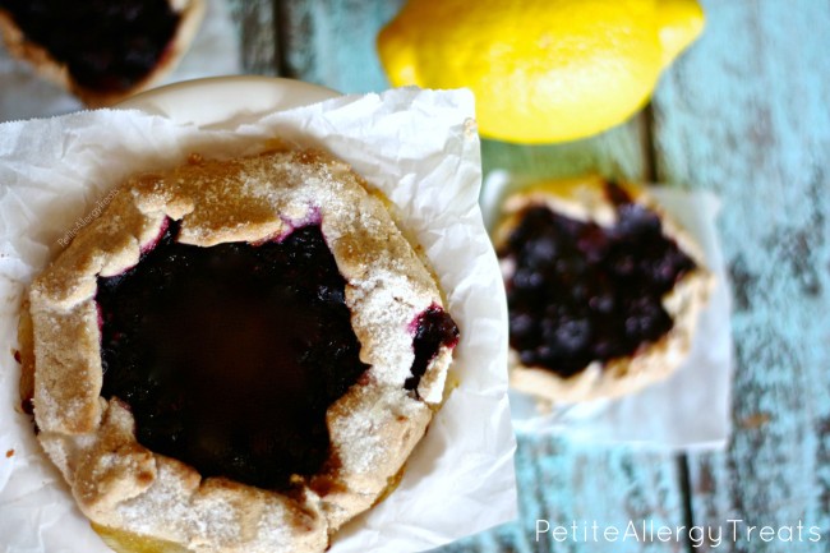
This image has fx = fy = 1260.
Query: Jaw opening for the small berry tart at (596, 290)? Round it. Tell me briefly.
Result: Close to 4 in.
Query: How wide is the white parchment paper at (673, 396), so I know how far to open the claw? Round it. Answer in a sentence.
Result: It's about 5 in across.
Query: Estimate the camera's range to the small berry tart at (596, 290). Round it. Tell me briefly.
Result: Maybe 22 in.
